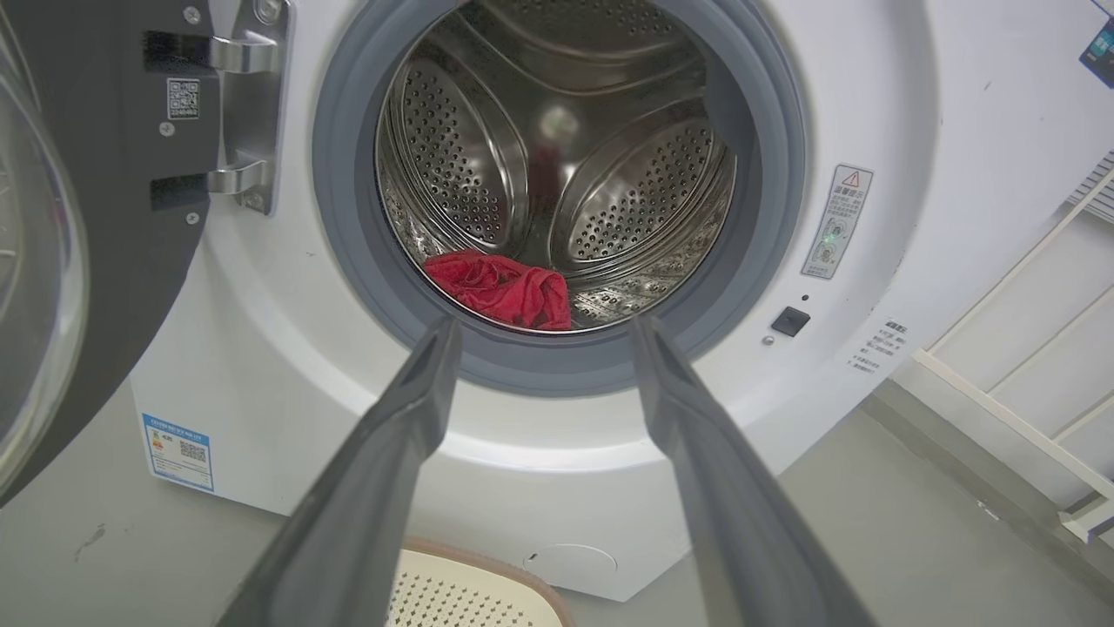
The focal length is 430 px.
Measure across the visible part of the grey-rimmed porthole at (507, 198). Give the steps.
True size ≈ 34.3 cm
Endpoints: (318, 198), (801, 198)
Apparent size = 801 - 318 = 483 px
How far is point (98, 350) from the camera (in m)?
0.236
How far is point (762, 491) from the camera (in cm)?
6.2
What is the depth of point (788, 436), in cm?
38.8
